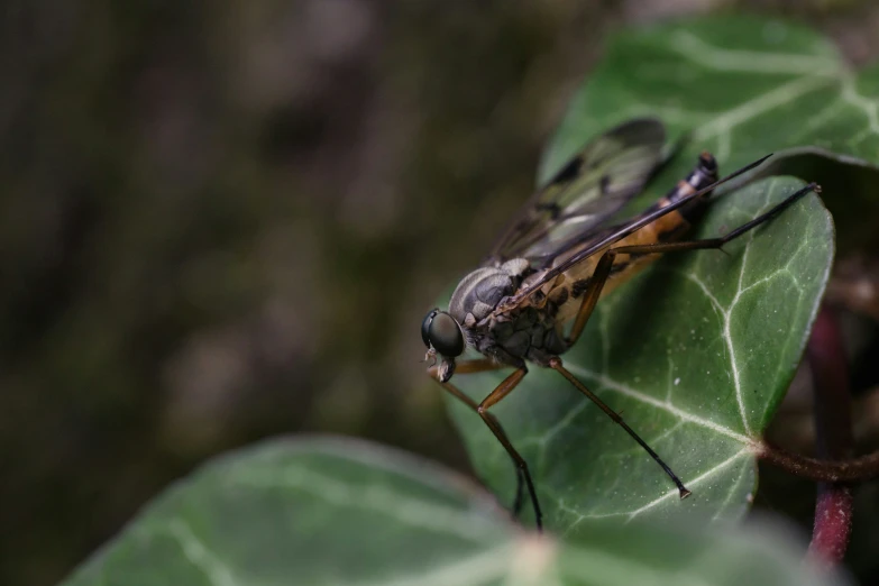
In this picture, how far from the camera is the snipe fly seen at (569, 269)? A rough figure will do.
Answer: 4 cm
